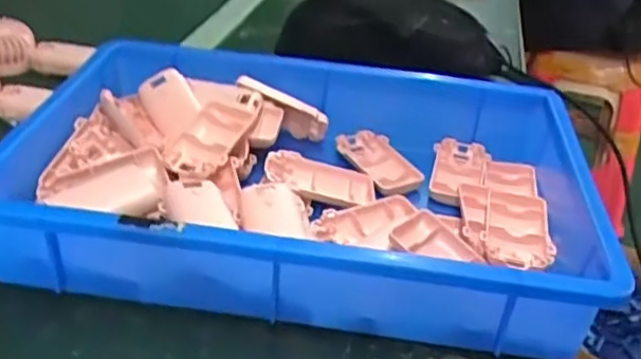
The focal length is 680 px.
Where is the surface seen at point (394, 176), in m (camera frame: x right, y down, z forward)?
(0.068, -0.002, 0.630)

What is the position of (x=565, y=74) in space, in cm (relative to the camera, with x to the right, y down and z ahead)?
(67.0, -28.8, 186.1)

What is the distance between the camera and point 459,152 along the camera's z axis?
2.186ft

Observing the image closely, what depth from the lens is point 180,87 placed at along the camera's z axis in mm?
597

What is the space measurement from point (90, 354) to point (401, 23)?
58.5 cm

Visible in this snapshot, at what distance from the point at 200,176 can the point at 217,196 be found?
0.079 feet

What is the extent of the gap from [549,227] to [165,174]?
31.2cm

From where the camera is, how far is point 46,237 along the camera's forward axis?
1.424ft

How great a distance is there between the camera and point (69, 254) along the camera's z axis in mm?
447

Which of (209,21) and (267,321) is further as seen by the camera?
(209,21)

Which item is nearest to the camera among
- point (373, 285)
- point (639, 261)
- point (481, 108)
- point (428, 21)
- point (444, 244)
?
point (373, 285)

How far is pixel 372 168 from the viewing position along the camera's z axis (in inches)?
25.41

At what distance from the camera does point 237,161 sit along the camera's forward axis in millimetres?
563

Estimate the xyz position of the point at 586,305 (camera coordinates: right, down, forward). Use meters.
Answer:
(0.158, 0.075, 0.405)

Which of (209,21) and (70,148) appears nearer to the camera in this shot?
(70,148)

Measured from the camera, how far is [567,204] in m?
0.571

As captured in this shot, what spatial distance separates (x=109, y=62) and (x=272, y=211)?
24.7 cm

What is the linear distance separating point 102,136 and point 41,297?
0.146m

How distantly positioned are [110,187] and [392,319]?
0.766 feet

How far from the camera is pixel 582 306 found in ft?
1.337

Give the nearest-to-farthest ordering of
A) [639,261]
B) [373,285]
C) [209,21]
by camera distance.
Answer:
[373,285] < [209,21] < [639,261]

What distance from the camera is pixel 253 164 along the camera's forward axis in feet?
2.003

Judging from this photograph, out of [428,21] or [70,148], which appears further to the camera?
[428,21]
